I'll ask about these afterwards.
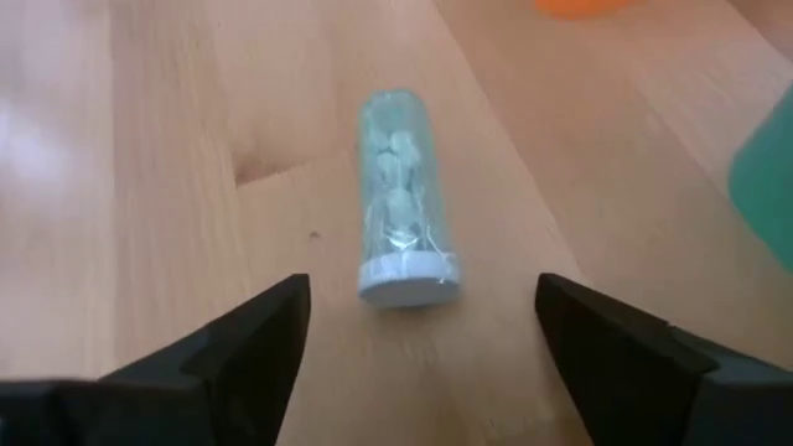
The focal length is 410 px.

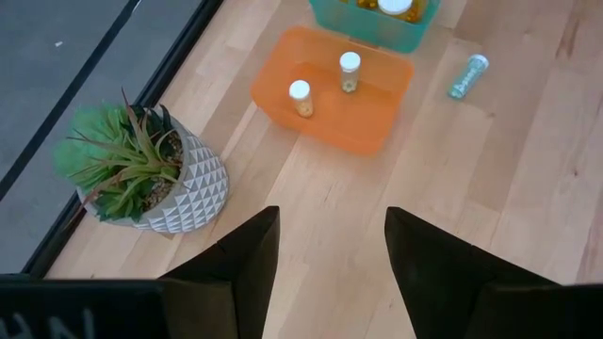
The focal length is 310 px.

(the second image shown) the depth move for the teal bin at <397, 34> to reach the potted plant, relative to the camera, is closer
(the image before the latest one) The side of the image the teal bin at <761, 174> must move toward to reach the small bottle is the left.
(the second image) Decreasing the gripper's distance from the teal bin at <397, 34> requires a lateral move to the right.
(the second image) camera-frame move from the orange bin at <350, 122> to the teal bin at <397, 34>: 65 mm right, 125 mm up and 9 mm back
